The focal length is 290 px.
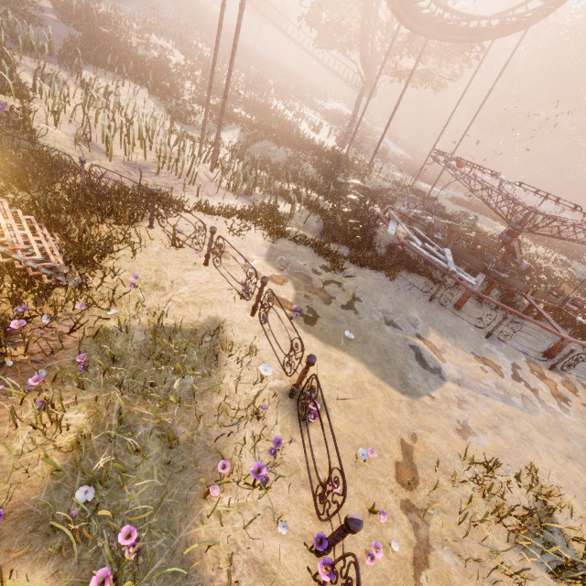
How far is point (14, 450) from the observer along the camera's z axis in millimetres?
3354

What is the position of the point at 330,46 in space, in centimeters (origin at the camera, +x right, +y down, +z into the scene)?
(339, -2199, 2611)

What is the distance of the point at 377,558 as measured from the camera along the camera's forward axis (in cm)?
343

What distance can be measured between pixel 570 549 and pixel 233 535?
16.6ft

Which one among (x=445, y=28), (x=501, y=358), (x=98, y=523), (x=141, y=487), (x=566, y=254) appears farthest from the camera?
(x=566, y=254)

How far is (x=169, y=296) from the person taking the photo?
19.7ft

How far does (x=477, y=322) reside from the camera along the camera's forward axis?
1023cm

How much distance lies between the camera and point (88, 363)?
14.5 feet

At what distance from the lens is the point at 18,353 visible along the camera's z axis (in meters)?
4.23

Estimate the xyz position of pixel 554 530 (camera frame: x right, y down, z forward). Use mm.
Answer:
(3997, 3633, 4480)

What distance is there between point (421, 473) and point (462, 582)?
123 centimetres

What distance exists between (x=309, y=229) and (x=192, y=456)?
10.4 meters

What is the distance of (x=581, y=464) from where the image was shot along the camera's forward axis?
5957 mm

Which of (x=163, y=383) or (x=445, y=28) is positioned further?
(x=445, y=28)

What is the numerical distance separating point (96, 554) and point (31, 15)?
2729 centimetres

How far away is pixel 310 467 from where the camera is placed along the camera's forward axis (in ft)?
13.1

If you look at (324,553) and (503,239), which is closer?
(324,553)

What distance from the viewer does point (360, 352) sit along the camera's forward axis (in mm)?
6492

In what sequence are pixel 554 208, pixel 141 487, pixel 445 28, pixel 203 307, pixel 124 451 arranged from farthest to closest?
pixel 554 208
pixel 445 28
pixel 203 307
pixel 124 451
pixel 141 487

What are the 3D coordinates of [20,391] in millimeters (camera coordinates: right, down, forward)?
(-3595, 1299, 3867)

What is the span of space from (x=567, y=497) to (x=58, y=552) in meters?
7.52

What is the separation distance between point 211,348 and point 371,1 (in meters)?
28.7

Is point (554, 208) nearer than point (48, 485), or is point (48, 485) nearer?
point (48, 485)
